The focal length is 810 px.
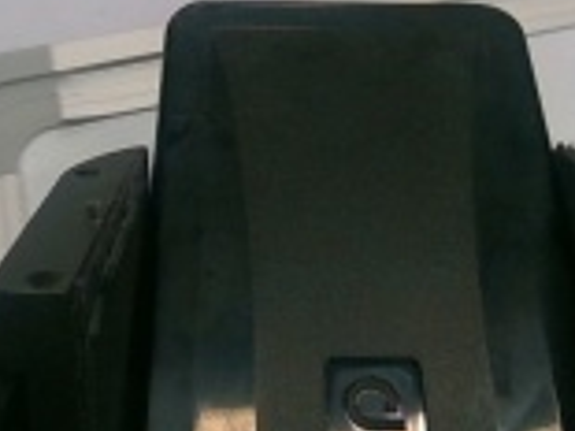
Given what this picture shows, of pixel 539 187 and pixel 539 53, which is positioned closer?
pixel 539 187

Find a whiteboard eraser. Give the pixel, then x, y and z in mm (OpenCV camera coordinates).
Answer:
[343, 313], at (6, 10, 82)

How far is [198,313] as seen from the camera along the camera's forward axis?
8.2 centimetres

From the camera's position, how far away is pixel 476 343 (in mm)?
82

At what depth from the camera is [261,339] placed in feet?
0.263

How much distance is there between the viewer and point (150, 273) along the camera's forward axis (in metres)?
0.087

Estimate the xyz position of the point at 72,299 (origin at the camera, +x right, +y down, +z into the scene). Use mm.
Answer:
(-18, 7, 68)

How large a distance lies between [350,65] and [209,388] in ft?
0.146

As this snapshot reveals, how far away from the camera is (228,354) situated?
79 millimetres

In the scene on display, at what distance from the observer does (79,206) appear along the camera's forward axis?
0.084 meters

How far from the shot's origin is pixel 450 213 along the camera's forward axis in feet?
0.294

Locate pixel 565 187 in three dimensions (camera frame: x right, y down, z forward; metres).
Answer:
(0.033, -0.003, 0.095)

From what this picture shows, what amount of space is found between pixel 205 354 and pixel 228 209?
0.055 ft

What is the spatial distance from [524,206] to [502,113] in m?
0.013

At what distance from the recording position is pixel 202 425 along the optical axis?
0.076 m

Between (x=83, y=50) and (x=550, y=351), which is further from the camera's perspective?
(x=83, y=50)

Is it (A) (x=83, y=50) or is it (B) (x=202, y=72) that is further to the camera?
(A) (x=83, y=50)
